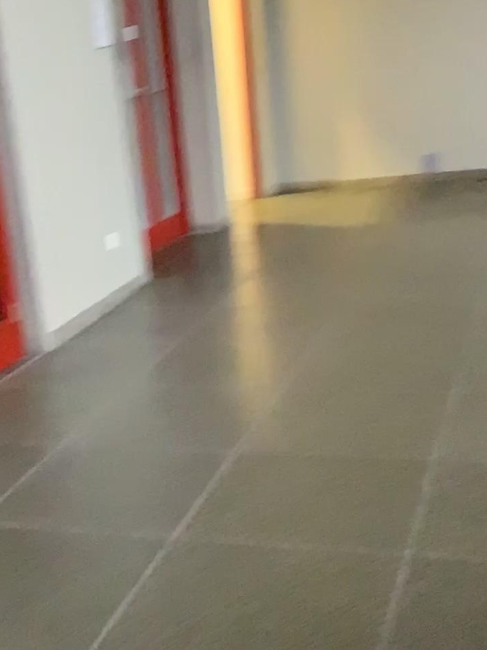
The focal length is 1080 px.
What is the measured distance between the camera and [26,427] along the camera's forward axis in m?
4.32

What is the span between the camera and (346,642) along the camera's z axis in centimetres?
263

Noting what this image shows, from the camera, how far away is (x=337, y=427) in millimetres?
4046

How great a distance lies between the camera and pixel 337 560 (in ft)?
10.00

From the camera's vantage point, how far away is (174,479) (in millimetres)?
3696

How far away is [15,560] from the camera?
317 centimetres

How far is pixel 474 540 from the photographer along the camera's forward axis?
3105mm

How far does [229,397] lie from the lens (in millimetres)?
4475
